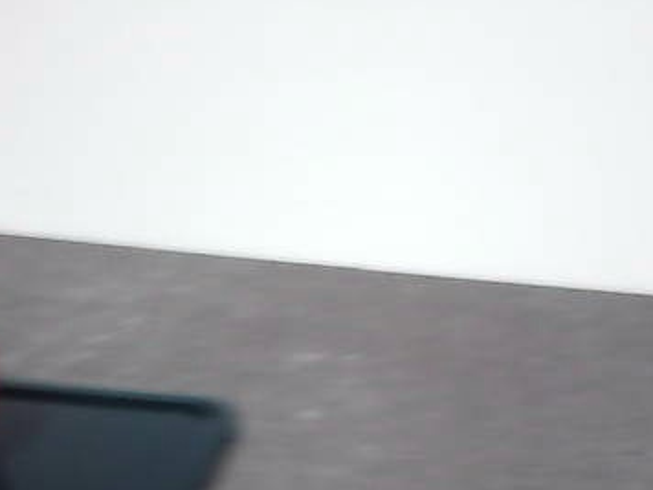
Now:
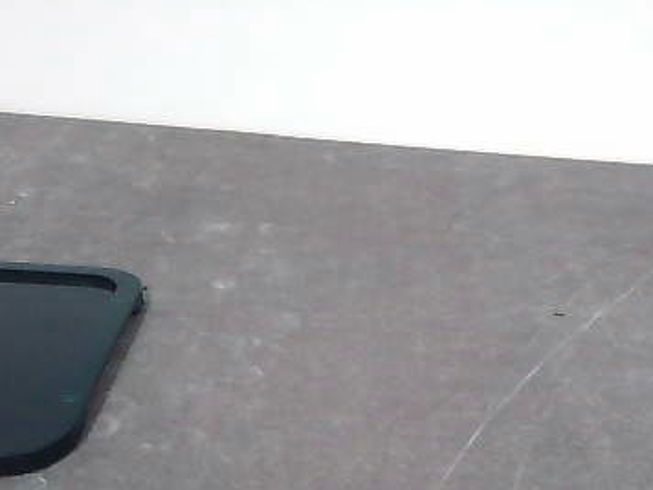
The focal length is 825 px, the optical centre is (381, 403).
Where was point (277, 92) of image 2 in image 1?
[366, 230]
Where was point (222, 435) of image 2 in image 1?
out of view
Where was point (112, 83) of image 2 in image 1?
[216, 220]
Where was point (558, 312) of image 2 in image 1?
[631, 452]
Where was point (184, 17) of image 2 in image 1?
[284, 164]
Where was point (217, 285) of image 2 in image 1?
[305, 415]
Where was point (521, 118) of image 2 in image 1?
[598, 255]
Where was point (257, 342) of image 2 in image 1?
[337, 473]
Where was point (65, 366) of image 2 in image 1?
out of view
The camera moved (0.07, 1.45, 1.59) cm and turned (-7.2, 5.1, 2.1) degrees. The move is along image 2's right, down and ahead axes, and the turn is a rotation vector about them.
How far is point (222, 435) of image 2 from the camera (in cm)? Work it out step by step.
Same point in image 1: out of view, so can't triangulate
Estimated depth ≈ 34.0 cm
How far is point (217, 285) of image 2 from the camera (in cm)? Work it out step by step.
Same point in image 1: (305, 415)
Lens distortion: small
Without the rotation = (305, 415) rotated by (7.2, -5.1, -2.1) degrees = (228, 315)
Shift in y = 315 - 285 = 30 px
Pixels from centre = 315 - 403 = -88 px
Depth = (focal length × move down - pixels from centre × move ahead) / shift = (825 × 1.45 - (-88) × 1.59) / 30 = (1196.25 - (-139.92)) / 30 = 1336.17 / 30 = 44.5 cm
